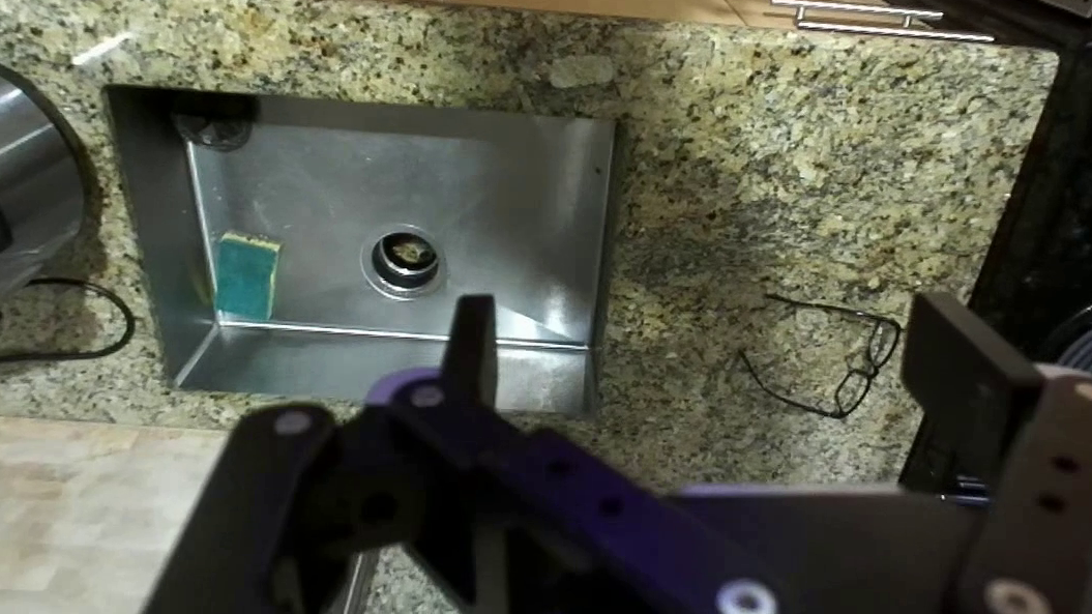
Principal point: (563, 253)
Query: Measured from the camera, what are the coordinates of the sponge along x right, y down, z forward? Please use cm.
Result: (-42.1, 3.6, 100.6)
